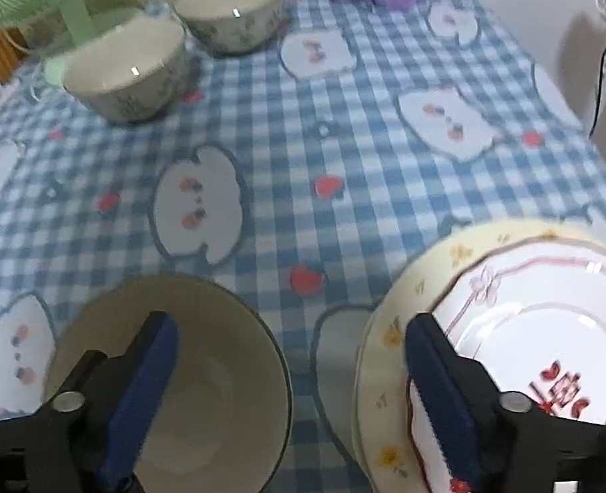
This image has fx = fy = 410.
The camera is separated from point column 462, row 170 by 30.8 cm.
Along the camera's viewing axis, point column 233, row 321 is 18.1 cm out.
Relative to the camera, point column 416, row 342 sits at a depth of 10.6 cm.
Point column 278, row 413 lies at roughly 15.9 cm from the camera.
